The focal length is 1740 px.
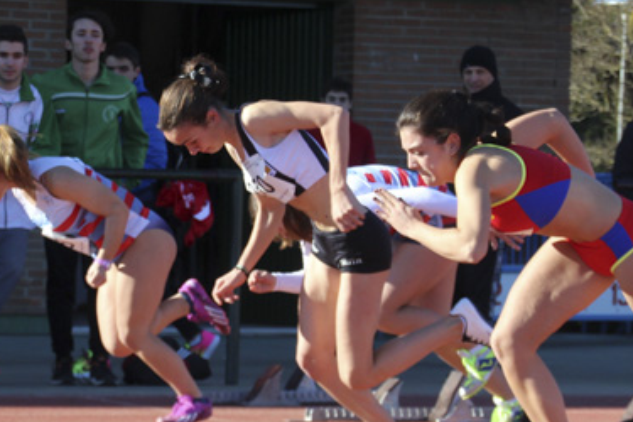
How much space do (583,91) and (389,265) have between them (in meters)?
34.8

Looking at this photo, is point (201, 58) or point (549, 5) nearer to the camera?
point (201, 58)

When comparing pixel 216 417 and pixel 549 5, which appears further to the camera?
pixel 549 5

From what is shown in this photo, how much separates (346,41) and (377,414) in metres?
9.41

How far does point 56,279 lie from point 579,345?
21.1 ft

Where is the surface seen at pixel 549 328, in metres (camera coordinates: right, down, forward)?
(0.97, 0.49, 7.19)

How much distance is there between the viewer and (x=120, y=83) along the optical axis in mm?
11653

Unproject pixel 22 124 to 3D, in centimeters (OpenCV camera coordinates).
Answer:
(-189, -56, 1128)

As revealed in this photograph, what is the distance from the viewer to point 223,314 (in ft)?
34.7

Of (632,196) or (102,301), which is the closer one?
(102,301)

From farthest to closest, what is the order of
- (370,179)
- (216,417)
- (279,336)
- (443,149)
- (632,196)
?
(279,336), (632,196), (216,417), (370,179), (443,149)

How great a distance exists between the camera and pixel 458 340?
8988 mm

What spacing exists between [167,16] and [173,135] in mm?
13049

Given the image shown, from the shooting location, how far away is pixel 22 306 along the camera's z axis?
1654cm

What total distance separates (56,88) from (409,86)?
6306mm

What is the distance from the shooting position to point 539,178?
6895mm

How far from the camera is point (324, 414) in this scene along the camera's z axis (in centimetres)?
1012

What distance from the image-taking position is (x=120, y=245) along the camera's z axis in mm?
9141

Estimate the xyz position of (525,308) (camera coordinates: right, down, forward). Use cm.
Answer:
(87, 40, 718)

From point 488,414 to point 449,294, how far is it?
170cm

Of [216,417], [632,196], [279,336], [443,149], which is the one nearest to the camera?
[443,149]

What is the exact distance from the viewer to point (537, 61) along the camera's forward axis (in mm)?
17645

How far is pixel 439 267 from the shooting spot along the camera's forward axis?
9.01 metres
